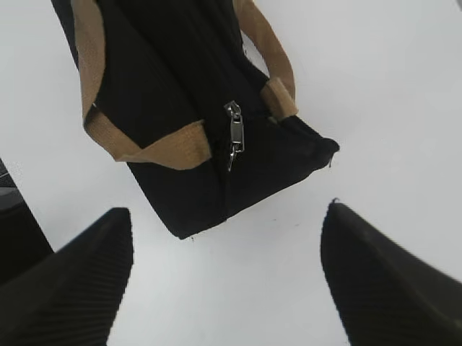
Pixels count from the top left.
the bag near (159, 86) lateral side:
left
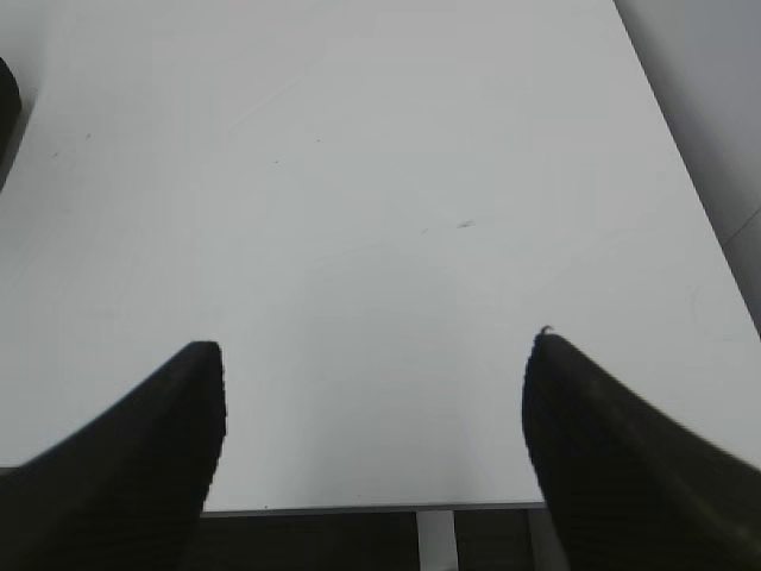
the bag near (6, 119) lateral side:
left
